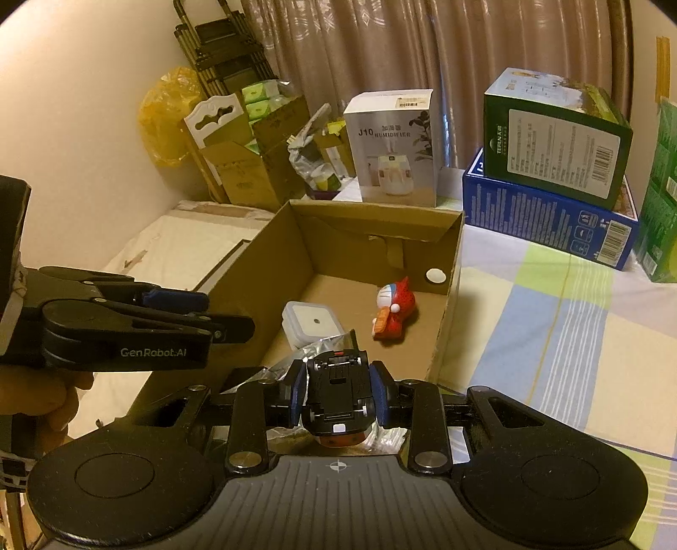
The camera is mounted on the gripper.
> Which sits in front relative to the camera, point (x=473, y=108) or point (x=194, y=284)?
Point (x=194, y=284).
> distance from point (x=194, y=284) to point (x=487, y=80), in mm?
~1420 millimetres.
> From where the camera stands, is point (x=487, y=80) or point (x=145, y=170) closer?
Point (x=487, y=80).
